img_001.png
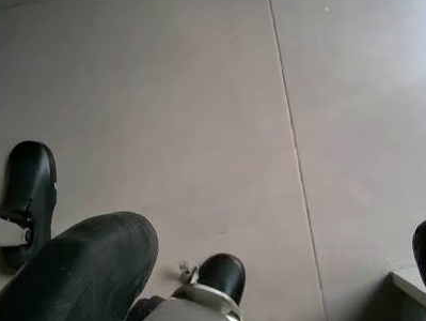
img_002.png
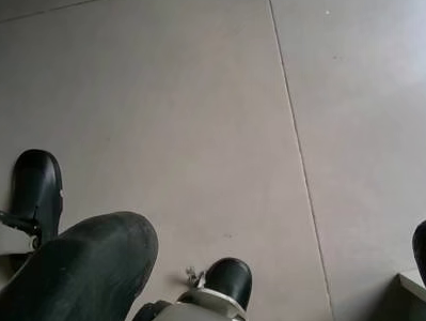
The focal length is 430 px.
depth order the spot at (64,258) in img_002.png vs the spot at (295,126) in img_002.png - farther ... The spot at (295,126) in img_002.png
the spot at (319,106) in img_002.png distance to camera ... 64 centimetres
